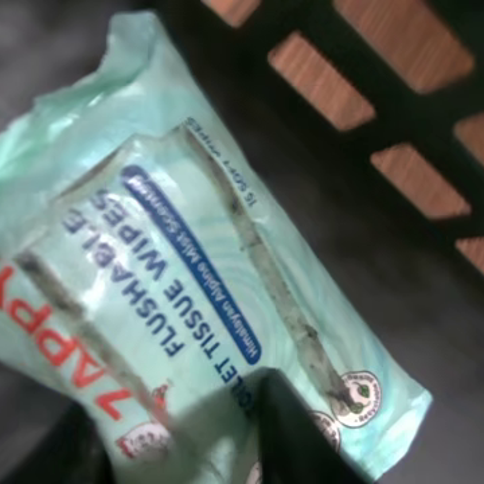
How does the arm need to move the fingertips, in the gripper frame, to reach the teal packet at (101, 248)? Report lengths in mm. It's 14 mm to the left, 40 mm up and 6 mm back.
